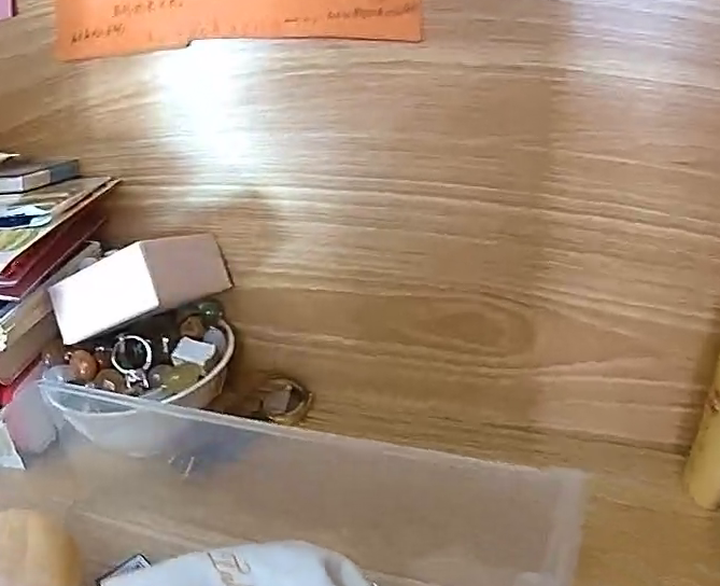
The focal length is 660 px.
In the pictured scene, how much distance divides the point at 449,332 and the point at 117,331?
0.18 meters

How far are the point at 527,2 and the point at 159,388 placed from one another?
0.830 feet

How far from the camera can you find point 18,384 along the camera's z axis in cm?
33.1

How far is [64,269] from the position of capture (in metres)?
0.35

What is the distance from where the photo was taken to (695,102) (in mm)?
272

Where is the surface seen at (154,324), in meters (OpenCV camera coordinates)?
(-0.110, 0.015, 0.348)

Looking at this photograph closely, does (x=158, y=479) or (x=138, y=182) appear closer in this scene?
(x=158, y=479)

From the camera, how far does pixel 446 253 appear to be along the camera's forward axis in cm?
34.2

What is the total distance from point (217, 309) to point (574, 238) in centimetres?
20.2

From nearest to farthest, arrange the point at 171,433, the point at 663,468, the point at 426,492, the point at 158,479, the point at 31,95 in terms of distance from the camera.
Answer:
the point at 426,492, the point at 171,433, the point at 158,479, the point at 663,468, the point at 31,95

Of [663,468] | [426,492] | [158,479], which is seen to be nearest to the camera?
[426,492]

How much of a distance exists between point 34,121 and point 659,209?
0.35 meters

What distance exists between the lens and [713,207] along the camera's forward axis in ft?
0.95

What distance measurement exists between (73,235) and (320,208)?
5.46 inches

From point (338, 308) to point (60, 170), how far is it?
0.600 ft

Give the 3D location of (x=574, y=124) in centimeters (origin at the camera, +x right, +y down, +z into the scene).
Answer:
(9.9, -8.2, 29.6)

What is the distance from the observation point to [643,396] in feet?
1.12

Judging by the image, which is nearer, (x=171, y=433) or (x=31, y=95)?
(x=171, y=433)

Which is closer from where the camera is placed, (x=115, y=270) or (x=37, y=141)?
(x=115, y=270)

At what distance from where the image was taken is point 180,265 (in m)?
0.34

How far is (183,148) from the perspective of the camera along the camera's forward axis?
357mm

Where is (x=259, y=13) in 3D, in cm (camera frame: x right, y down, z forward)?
(-4.8, -14.1, 31.0)

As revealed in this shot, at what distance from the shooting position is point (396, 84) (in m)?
0.31
